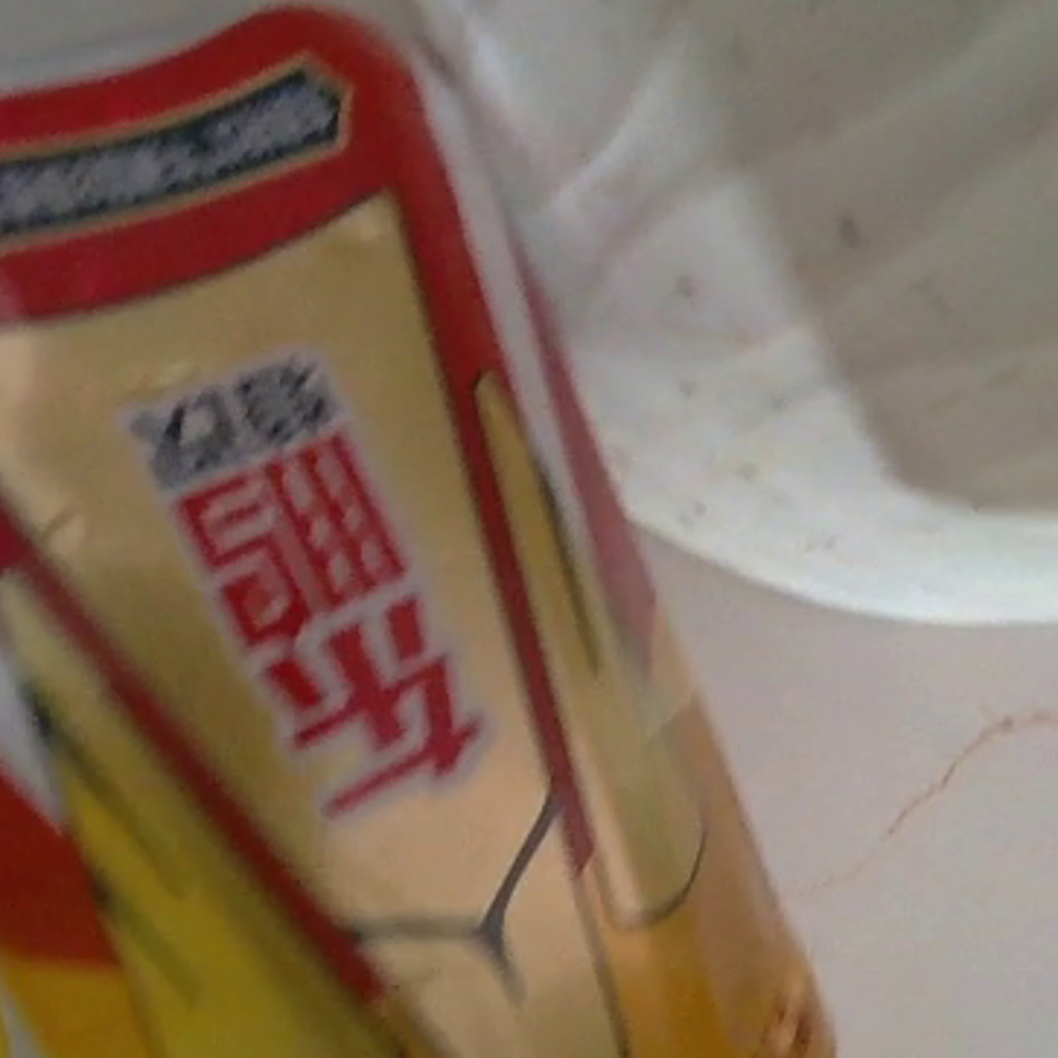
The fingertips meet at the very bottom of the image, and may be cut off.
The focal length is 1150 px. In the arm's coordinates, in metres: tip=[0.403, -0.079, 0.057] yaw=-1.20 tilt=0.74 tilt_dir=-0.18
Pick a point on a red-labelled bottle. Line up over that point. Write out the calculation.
Red-labelled bottle: at (290, 677)
Going straight down, the gripper lands at: (571, 1013)
Error right in the image ≈ -0.028 m
Error up in the image ≈ 0.026 m
Image right, in the arm's axes = (cos(yaw), sin(yaw)) = (cos(-1.20), sin(-1.20)) = (0.362, -0.932)
Image up, in the arm's axes = (-sin(yaw), cos(yaw)) = (0.932, 0.362)
Move = error right × image right + error up × image up = -0.028 × (0.362, -0.932) + 0.026 × (0.932, 0.362) = (0.014, 0.036) m
Goal = tip + move = (0.403, -0.079) + (0.014, 0.036) = (0.417, -0.043) m
Length of the move = √(0.014² + 0.036²) = 0.039 m
Already lined up (within 0.02 m)? 0.039 ≥ 0.02, so no
